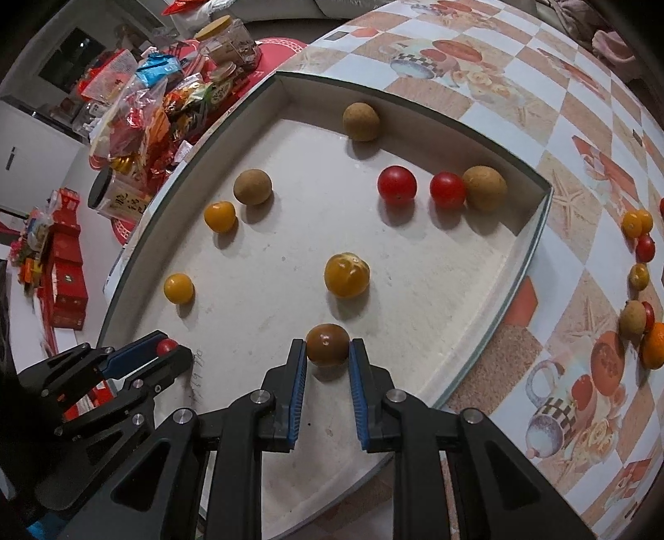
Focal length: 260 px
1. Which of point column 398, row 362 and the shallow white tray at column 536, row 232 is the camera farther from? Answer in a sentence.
Point column 398, row 362 is the more distant one.
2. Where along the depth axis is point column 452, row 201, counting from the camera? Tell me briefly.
Around 123 millimetres.
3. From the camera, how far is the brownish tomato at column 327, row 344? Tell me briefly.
Approximately 114 millimetres.
